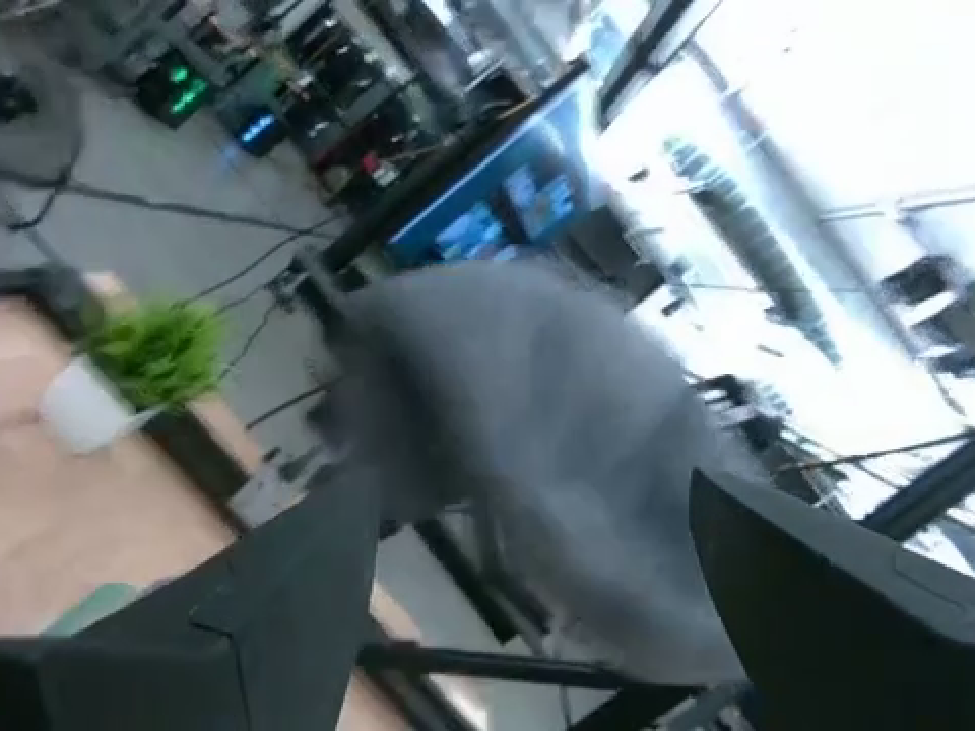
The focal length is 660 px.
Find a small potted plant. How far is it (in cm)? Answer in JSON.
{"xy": [143, 372], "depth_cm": 52.1}
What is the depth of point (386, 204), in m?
1.09
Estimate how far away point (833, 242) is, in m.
4.18
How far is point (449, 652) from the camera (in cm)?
70.0
